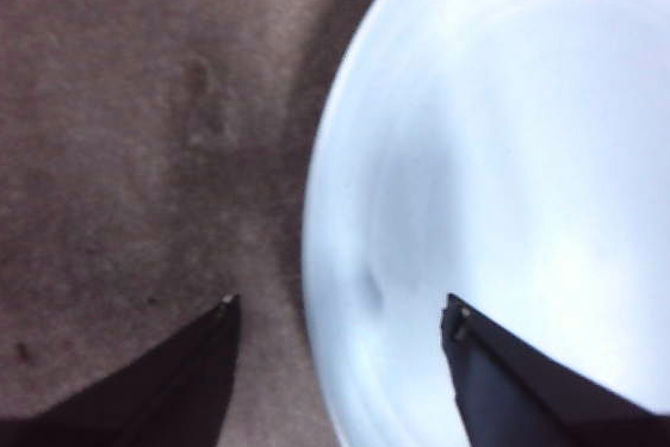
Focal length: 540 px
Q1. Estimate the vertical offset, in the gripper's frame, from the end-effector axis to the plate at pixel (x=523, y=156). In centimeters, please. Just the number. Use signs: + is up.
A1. 3

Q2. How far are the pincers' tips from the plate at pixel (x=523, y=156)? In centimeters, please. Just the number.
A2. 8

